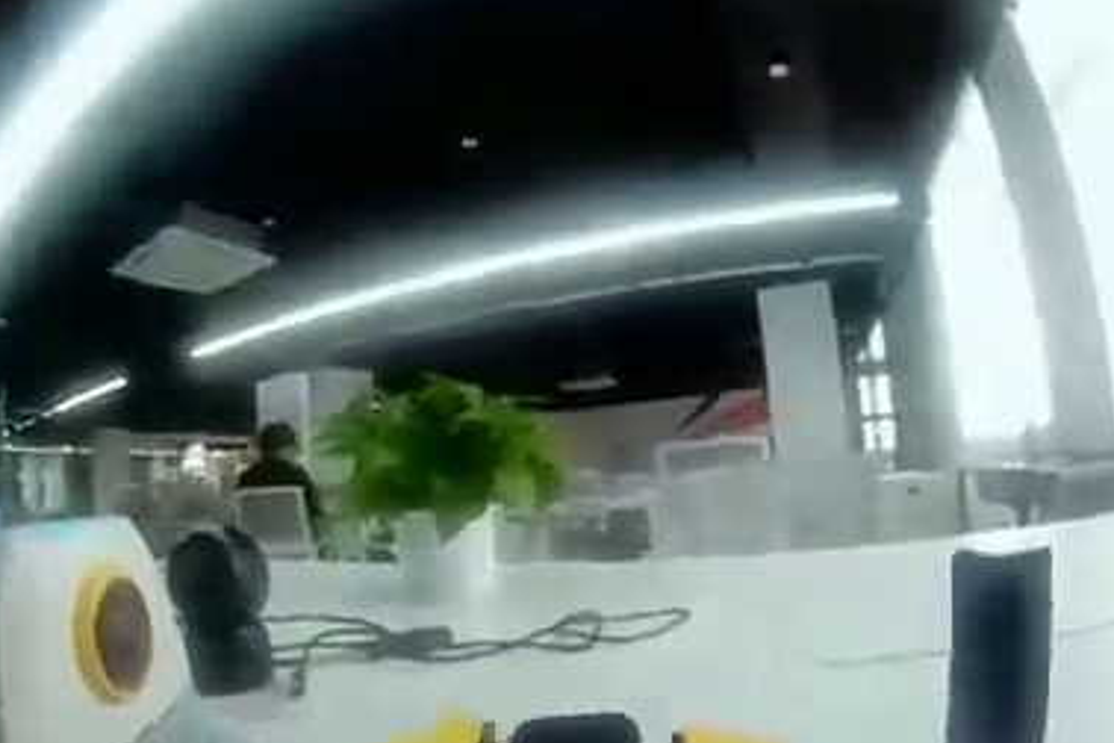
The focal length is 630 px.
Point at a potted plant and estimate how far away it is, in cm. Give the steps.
Position in the image: (443, 455)
Endpoints: (386, 524), (519, 407)
Apparent size = sqrt((519 - 386)^2 + (524 - 407)^2) = 177 px
True size ≈ 25.1 cm
Distance from the camera = focal length * true size / apparent size = 630 * 25.1 / 177 = 89.3 cm
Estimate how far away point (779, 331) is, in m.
5.32
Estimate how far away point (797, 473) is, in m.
1.45
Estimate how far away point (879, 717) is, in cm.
32.4
